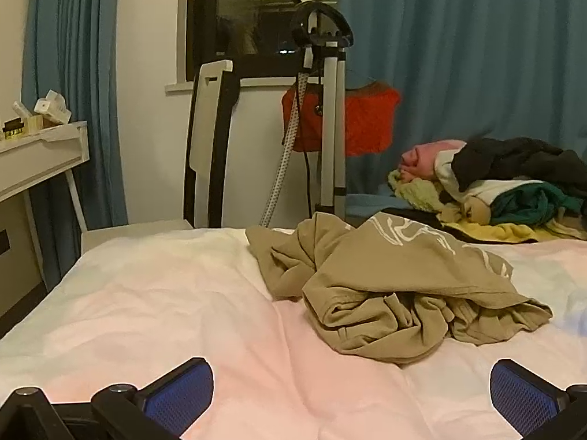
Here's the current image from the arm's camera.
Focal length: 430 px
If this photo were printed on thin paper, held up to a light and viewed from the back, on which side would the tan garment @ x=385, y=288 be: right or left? left
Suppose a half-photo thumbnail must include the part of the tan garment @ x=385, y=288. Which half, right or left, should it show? right
